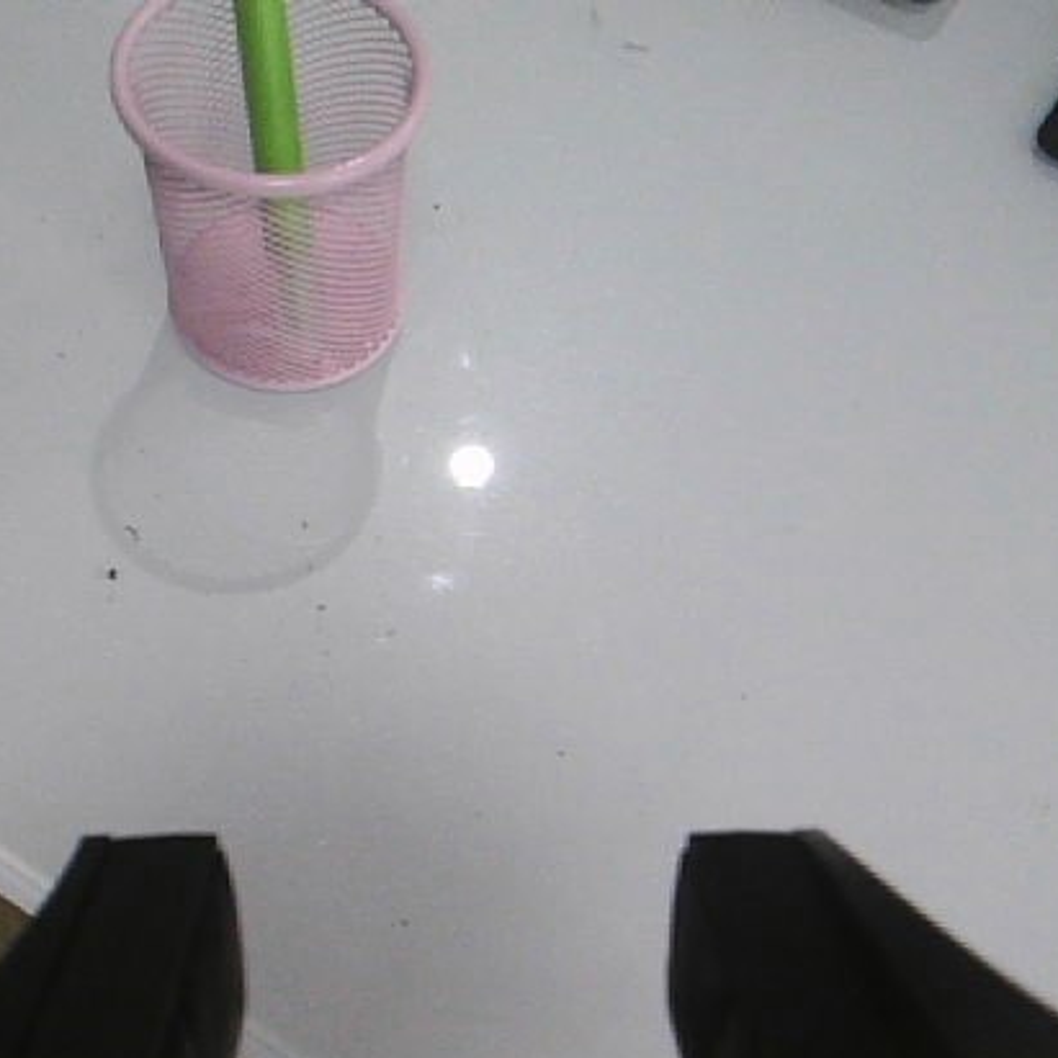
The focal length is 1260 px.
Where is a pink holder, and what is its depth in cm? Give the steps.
Pixel: (281, 263)
Edges: (153, 195), (400, 195)
Size in pixels = 400 - 153 = 247 px
Physical size ≈ 7.1 cm
Distance from the camera = focal length · physical size / size in pixels = 1260 · 7.1 / 247 = 36.2 cm
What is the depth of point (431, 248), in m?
0.461
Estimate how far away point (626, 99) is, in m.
0.502
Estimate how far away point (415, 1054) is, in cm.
33.5
